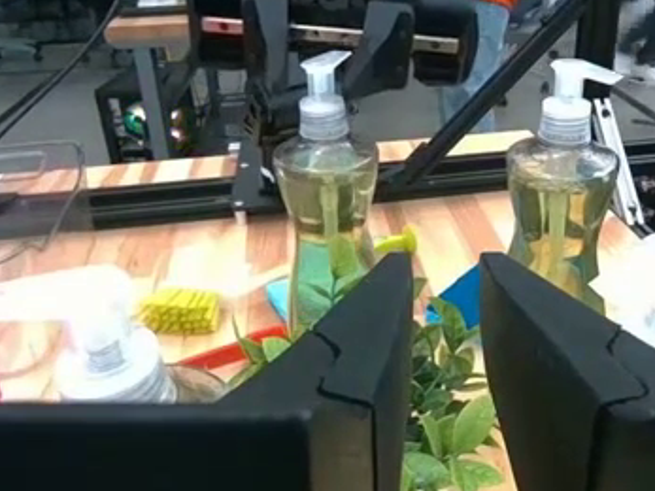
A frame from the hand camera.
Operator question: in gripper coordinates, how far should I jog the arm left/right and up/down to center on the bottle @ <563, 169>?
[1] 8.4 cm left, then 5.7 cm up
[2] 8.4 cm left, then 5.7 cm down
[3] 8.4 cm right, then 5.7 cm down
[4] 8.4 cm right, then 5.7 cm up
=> 3
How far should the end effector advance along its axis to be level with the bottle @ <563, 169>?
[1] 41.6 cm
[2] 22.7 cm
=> 2
